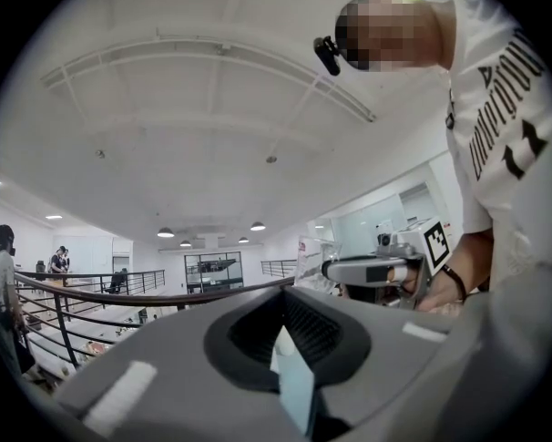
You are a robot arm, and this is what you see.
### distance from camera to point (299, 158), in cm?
332.9

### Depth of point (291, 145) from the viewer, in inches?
113.6

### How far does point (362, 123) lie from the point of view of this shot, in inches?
91.5

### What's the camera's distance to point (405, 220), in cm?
309.8

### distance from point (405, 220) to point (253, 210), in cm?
541.6

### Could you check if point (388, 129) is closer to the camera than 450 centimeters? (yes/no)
Yes

